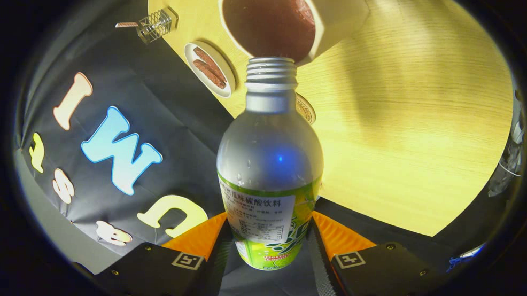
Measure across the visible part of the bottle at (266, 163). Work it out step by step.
Physical size ≈ 5.6 cm
Endpoints: (217, 163), (323, 163)
Apparent size = 323 − 217 = 106 px
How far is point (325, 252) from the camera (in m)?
0.079
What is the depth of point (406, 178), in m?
0.261
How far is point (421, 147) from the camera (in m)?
0.194
